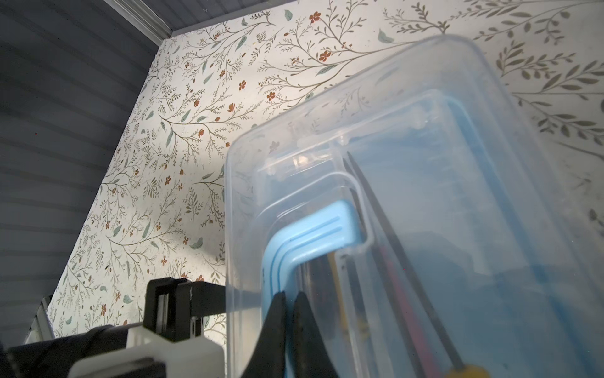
How far do I need to slide sideways to line up with the blue arched plastic handle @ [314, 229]?
Answer: 0.5 inches right
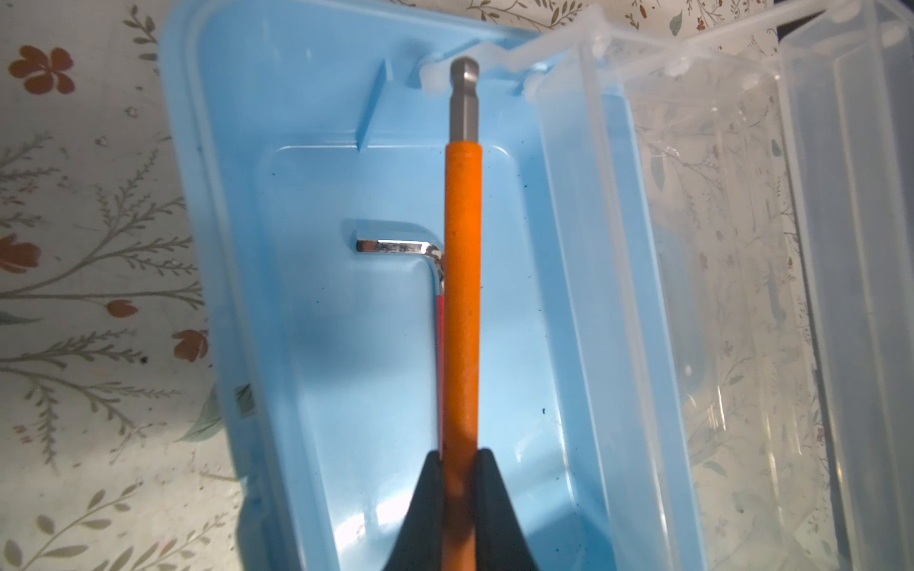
How far do I need to slide sideways to line up with the open box @ [223, 222]?
Options: 2.0 inches left | 2.0 inches right
Answer: 2.0 inches left
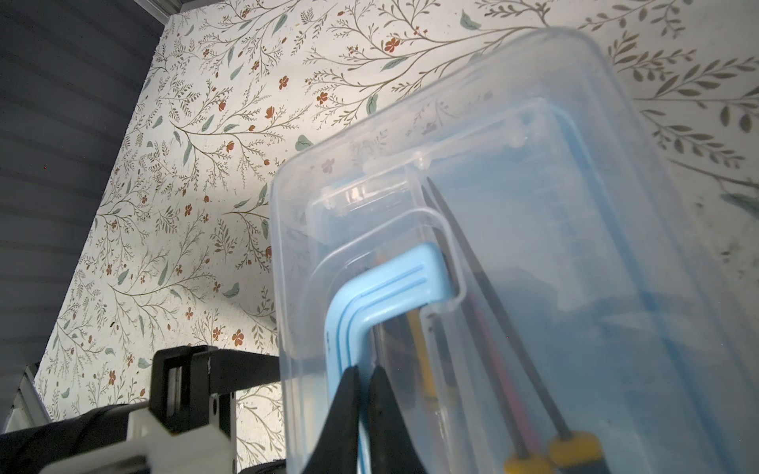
How far do I need to slide sideways to line up with the blue arched handle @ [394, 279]?
Answer: 0.5 inches right
